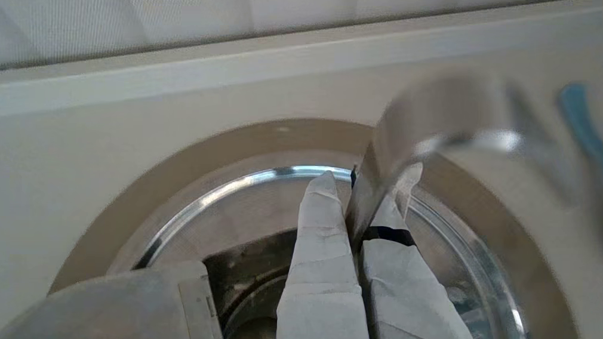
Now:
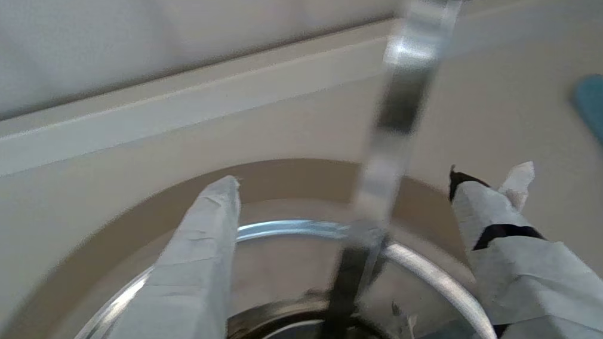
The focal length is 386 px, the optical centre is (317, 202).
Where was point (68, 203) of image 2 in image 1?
[147, 131]
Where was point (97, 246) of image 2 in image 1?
[172, 167]
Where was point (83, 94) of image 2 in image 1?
[168, 43]
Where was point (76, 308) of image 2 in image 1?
[156, 212]
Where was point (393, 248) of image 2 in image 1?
hidden
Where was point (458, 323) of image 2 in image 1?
[451, 259]
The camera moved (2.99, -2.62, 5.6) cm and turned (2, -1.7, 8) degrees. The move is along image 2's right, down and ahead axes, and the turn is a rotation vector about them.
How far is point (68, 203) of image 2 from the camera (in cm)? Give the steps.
Match in image 1: (147, 131)
Lens distortion: small
With the camera's turn undone = (147, 131) rotated by (-2, 1.7, -8) degrees = (154, 169)
Shift in x = 154 - 68 = 86 px
Pixels from centre = 154 - 317 = -163 px
Depth = (focal length * move right - pixels from centre * move ahead) / shift = (386 * 2.99 - (-163) * 5.6) / 86 = (1154.14 - (-912.8)) / 86 = 2066.94 / 86 = 24.0 cm
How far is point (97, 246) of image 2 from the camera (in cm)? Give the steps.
Match in image 1: (172, 167)
Lens distortion: small
With the camera's turn undone = (172, 167) rotated by (-2, 1.7, -8) degrees = (183, 200)
Shift in x = 183 - 97 = 86 px
Pixels from centre = 183 - 317 = -134 px
Depth = (focal length * move right - pixels from centre * move ahead) / shift = (386 * 2.99 - (-134) * 5.6) / 86 = (1154.14 - (-750.4)) / 86 = 1904.54 / 86 = 22.1 cm
